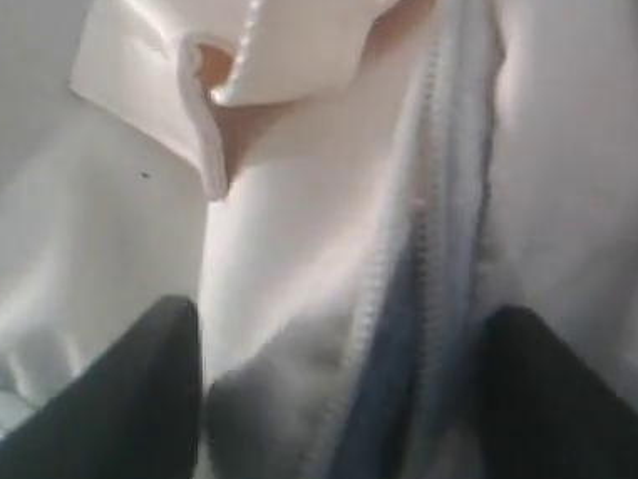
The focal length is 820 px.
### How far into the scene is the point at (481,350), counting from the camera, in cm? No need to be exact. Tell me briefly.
From the viewpoint of this photo, the point at (481,350) is 12 centimeters away.

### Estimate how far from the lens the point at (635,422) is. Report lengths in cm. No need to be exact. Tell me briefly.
The z-distance from the camera to the point at (635,422) is 9 centimeters.

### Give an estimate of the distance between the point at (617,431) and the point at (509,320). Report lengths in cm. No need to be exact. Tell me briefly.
Taking depth into account, the point at (617,431) and the point at (509,320) are 3 centimeters apart.

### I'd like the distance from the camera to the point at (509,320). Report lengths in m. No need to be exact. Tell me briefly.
Relative to the camera, the point at (509,320) sits at a depth of 0.11 meters.

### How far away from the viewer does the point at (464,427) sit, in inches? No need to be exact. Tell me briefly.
The camera is separated from the point at (464,427) by 4 inches.

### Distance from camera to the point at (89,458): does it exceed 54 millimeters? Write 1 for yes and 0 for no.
1

